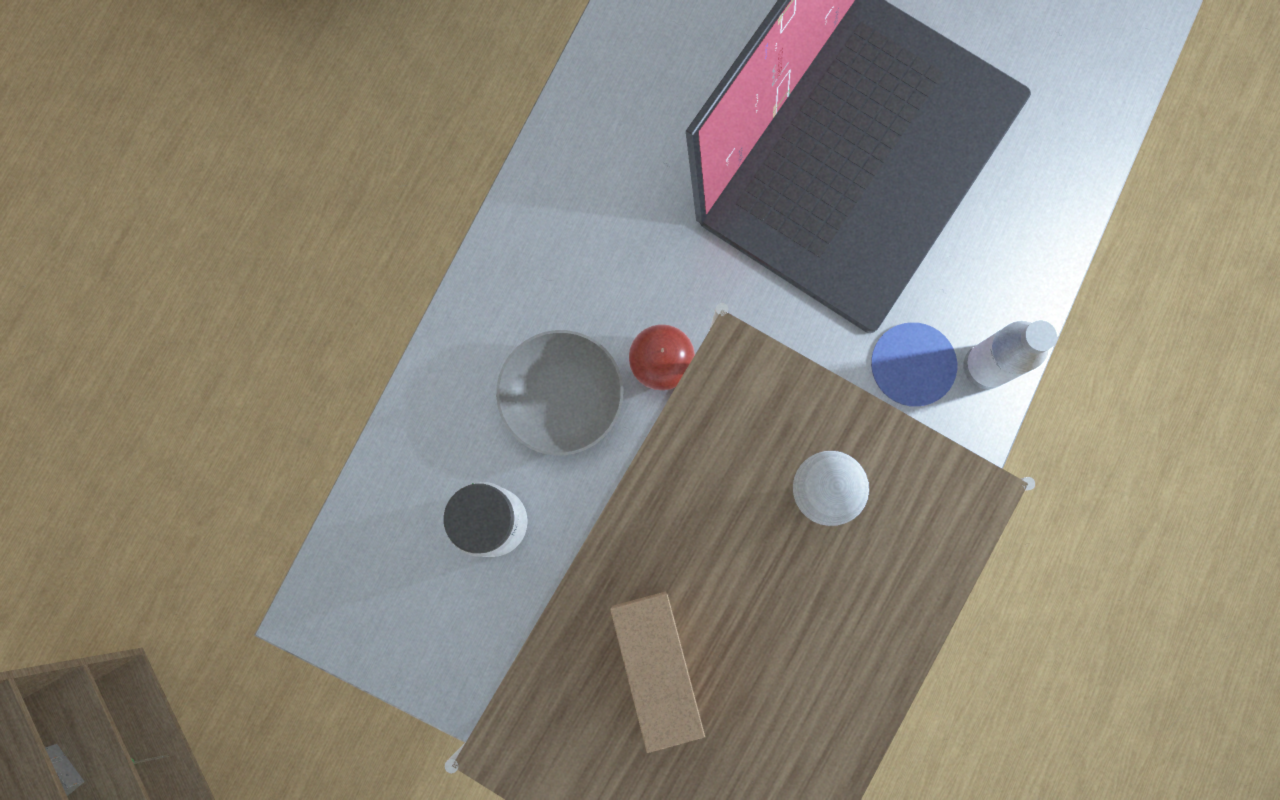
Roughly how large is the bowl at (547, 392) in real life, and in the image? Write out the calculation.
True size ≈ 13.5 cm
Endpoints: (496, 392), (622, 392)
Size in pixels = 622 - 496 = 126 px
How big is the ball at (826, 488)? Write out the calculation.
True size ≈ 5.5 cm
Endpoints: (793, 488), (868, 488)
Size in pixels = 868 - 793 = 75 px
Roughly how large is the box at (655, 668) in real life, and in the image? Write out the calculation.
True size ≈ 10.4 cm
Endpoints: (637, 599), (676, 744)
Size in pixels = sqrt((676 - 637)^2 + (744 - 599)^2) = 150 px
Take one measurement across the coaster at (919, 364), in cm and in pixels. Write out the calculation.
True size ≈ 9.3 cm
Endpoints: (871, 364), (956, 364)
Size in pixels = 956 - 871 = 85 px
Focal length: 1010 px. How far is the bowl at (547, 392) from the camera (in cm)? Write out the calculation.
Distance from the camera = focal length * true size / size in pixels = 1010 * 13.5 / 126 = 108.2 cm
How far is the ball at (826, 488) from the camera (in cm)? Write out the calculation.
Distance from the camera = focal length * true size / size in pixels = 1010 * 5.5 / 75 = 74.1 cm
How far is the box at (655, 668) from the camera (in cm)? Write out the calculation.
Distance from the camera = focal length * true size / size in pixels = 1010 * 10.4 / 150 = 70.0 cm
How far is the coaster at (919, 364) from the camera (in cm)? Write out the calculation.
Distance from the camera = focal length * true size / size in pixels = 1010 * 9.3 / 85 = 110.5 cm
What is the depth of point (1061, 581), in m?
1.887
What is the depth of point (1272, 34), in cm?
205.5
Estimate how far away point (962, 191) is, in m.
1.135
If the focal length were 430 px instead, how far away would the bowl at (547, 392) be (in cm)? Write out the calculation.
Distance from the camera = focal length * true size / size in pixels = 430 * 13.5 / 126 = 46.1 cm
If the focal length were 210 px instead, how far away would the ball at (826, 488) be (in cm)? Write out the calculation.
Distance from the camera = focal length * true size / size in pixels = 210 * 5.5 / 75 = 15.4 cm
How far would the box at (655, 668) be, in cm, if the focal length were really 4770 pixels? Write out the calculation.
Distance from the camera = focal length * true size / size in pixels = 4770 * 10.4 / 150 = 330.7 cm
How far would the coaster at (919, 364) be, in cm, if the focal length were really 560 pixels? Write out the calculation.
Distance from the camera = focal length * true size / size in pixels = 560 * 9.3 / 85 = 61.3 cm
